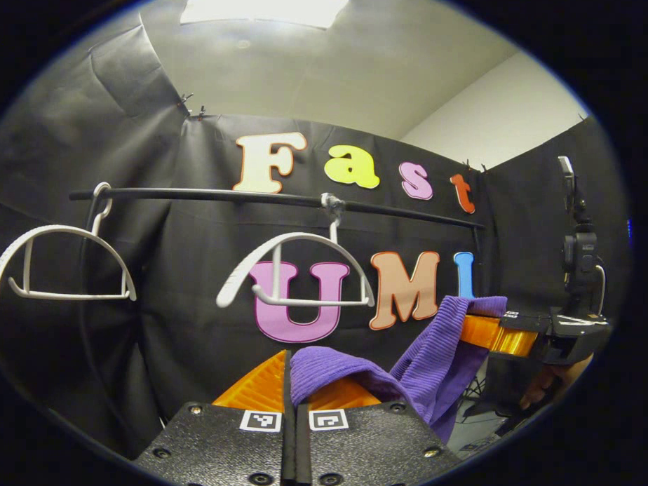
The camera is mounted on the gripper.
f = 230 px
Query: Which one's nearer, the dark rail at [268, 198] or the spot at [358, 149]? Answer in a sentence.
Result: The dark rail at [268, 198] is nearer.
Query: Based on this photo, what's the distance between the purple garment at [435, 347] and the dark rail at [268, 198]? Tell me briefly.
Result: About 276 mm, straight-line.
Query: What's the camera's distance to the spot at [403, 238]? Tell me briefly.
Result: Maybe 763 mm.
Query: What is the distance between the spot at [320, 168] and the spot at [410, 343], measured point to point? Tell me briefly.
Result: Approximately 773 mm.
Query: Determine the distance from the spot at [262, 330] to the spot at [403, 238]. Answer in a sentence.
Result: It comes to 574 mm.
